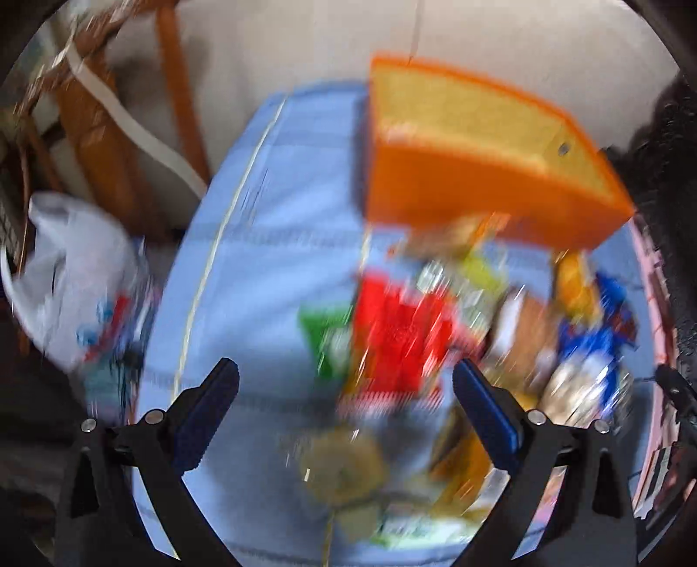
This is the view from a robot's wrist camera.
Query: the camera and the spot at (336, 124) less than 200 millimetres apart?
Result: no
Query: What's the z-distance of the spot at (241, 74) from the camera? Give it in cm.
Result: 33.6 centimetres or so.
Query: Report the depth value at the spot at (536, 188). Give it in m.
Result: Its depth is about 0.171 metres.
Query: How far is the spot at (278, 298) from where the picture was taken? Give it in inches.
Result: The spot at (278, 298) sits about 9.2 inches away.
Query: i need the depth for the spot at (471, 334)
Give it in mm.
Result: I'd estimate 181 millimetres.
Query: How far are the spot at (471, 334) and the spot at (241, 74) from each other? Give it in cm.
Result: My estimate is 51.9 centimetres.
